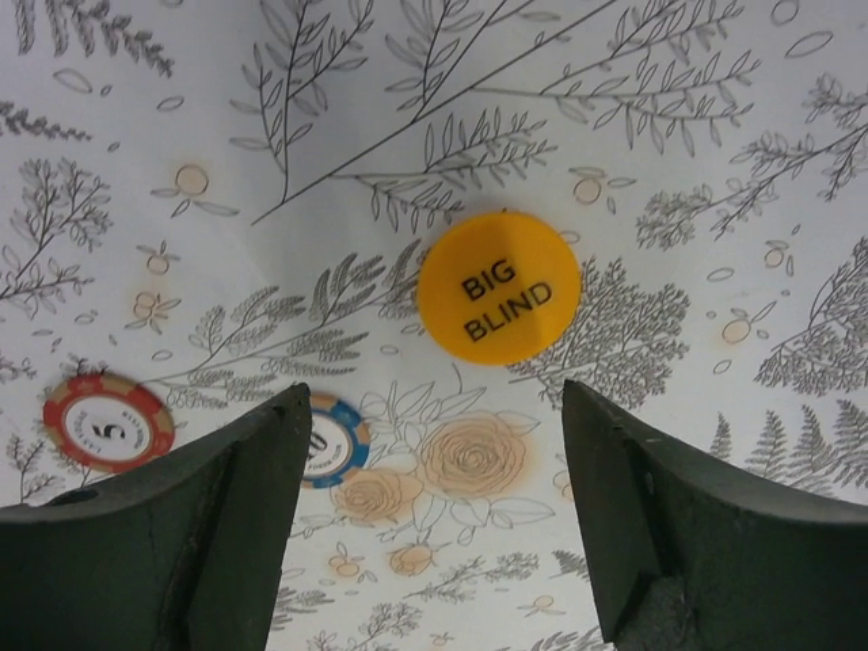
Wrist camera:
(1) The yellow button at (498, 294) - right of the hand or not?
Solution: Yes.
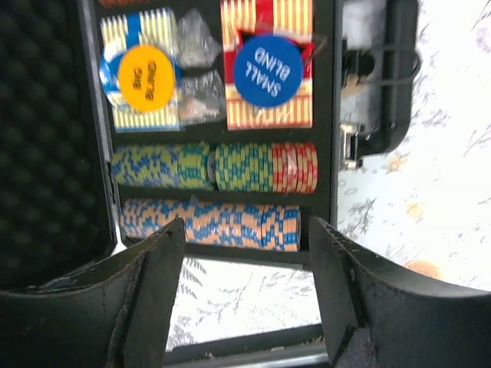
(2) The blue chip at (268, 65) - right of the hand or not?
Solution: Yes.
